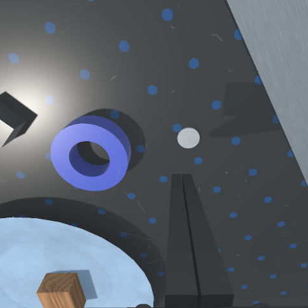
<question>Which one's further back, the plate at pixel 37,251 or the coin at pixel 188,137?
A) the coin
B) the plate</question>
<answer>B</answer>
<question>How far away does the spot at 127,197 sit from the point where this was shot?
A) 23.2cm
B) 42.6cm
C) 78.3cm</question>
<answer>A</answer>
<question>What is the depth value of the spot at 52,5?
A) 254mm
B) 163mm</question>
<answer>B</answer>
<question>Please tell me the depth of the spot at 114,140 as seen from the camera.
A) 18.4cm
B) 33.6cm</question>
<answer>A</answer>
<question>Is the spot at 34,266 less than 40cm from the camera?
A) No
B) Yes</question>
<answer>B</answer>
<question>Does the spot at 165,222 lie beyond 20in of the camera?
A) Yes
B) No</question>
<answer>B</answer>
